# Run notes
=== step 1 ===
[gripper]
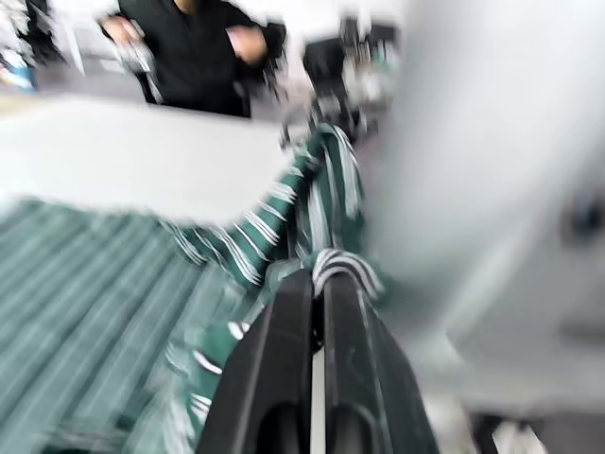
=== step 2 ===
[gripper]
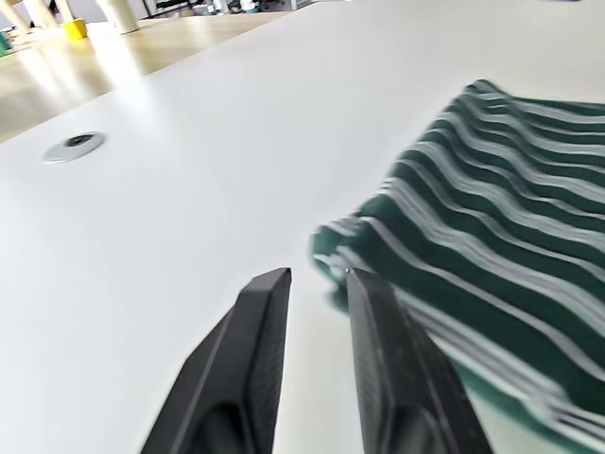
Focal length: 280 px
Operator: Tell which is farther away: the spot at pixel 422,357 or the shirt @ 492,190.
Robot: The shirt @ 492,190
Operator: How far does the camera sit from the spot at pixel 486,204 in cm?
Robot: 16.0 cm
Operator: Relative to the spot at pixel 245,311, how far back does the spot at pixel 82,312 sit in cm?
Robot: 8.7 cm
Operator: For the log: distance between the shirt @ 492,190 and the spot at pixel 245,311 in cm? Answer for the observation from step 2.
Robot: 16.2 cm
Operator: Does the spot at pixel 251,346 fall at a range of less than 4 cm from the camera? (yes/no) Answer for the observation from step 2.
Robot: No
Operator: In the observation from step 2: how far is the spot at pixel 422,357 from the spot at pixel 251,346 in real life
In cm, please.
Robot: 3.6 cm
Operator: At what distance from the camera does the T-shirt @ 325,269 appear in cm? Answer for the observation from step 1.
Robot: 8.8 cm
